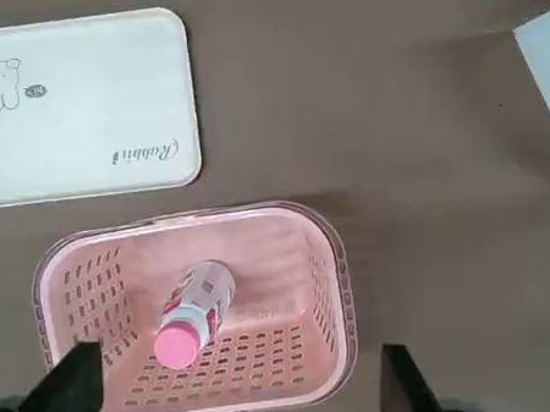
The bottle lies ahead of the gripper tips, along the gripper axis, by 0.276 metres.
The pink basket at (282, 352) lies ahead of the gripper tips, along the gripper axis, by 0.369 metres.
The off-center distance of the pink basket from the gripper centerline is 0.017 metres to the right.
To line up on the pink basket, the camera view shows the gripper should go down.
Relative to the jaws, the side-to-side position of the bottle is 0.069 metres to the left.
